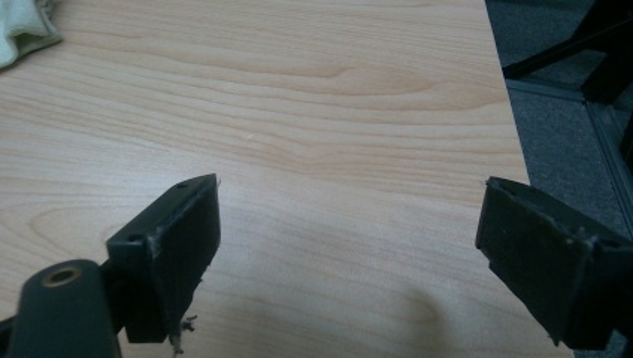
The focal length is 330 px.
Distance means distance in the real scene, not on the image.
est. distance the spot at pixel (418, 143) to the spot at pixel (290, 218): 0.076 m
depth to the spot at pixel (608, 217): 0.946 m
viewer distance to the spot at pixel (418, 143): 0.161 m
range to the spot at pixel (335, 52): 0.205 m
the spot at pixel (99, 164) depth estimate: 0.144 m
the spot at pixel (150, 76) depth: 0.183 m
